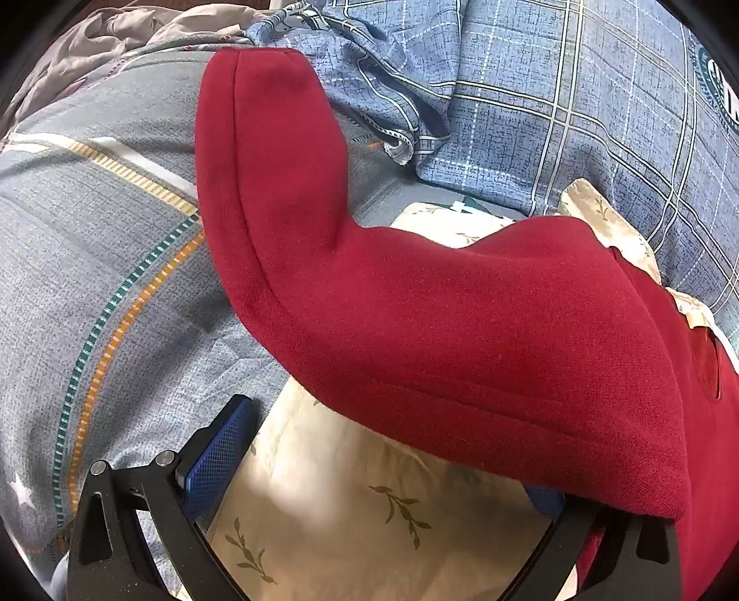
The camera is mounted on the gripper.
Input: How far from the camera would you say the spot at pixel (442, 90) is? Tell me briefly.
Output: The camera is separated from the spot at pixel (442, 90) by 17.3cm.
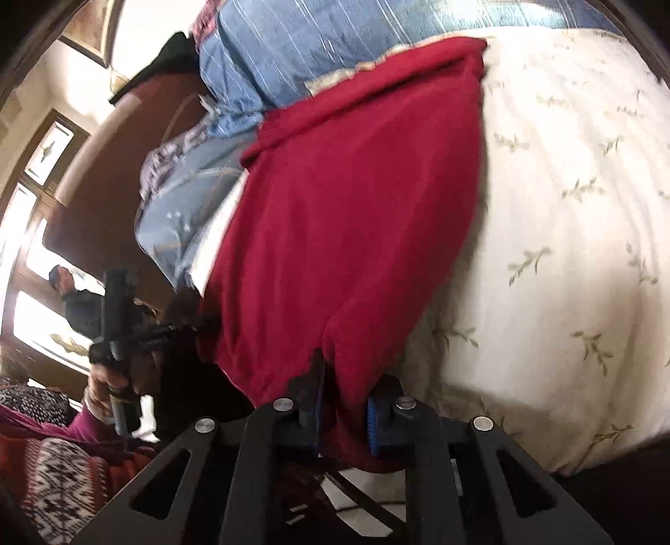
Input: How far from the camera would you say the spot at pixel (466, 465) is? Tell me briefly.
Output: The camera is separated from the spot at pixel (466, 465) by 5.8cm.
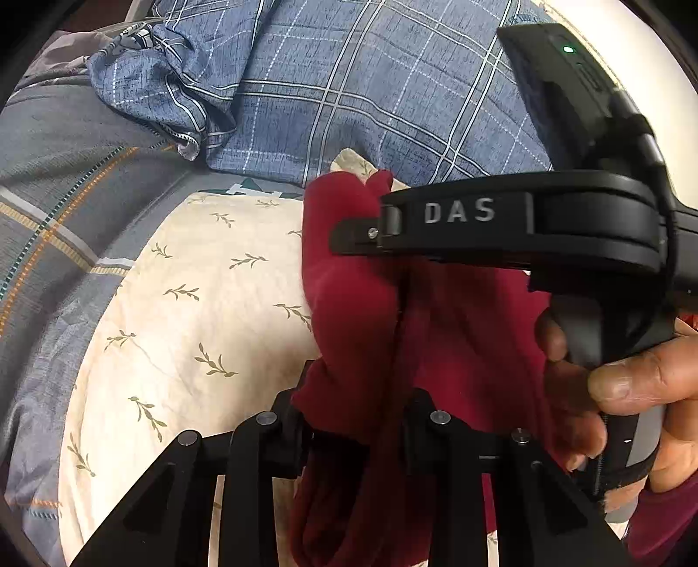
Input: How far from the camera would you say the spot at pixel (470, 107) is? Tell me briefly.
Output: The camera is separated from the spot at pixel (470, 107) by 23.3cm.
